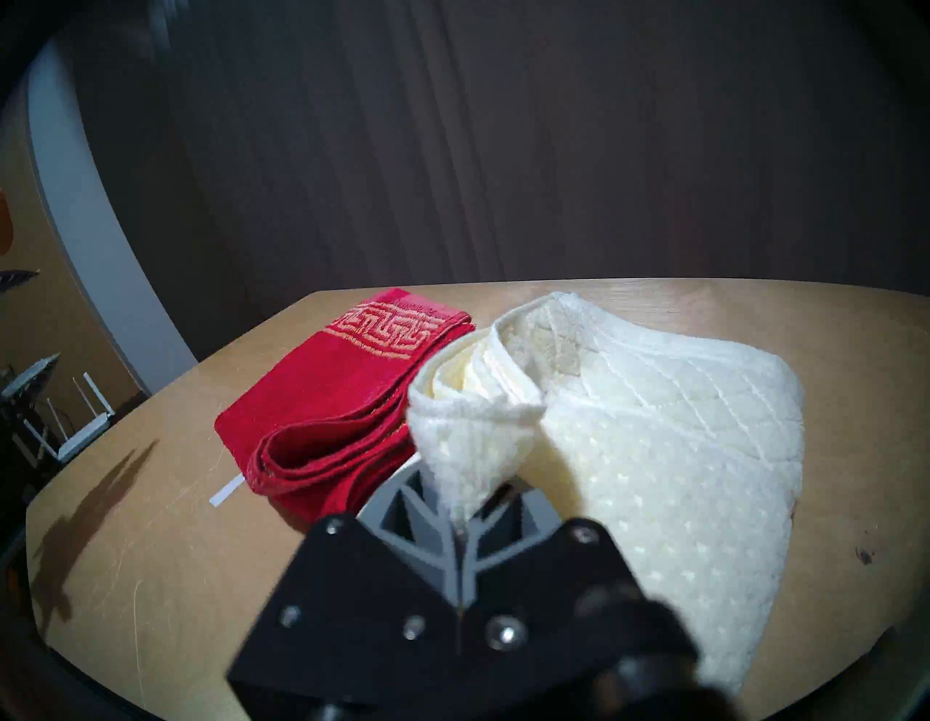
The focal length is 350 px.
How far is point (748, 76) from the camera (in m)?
0.508
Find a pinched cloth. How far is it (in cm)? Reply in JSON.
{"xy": [468, 453], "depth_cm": 9.3}
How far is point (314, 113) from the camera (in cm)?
108.7
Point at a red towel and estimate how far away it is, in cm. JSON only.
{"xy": [322, 403], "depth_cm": 24.1}
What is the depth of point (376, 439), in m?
0.192
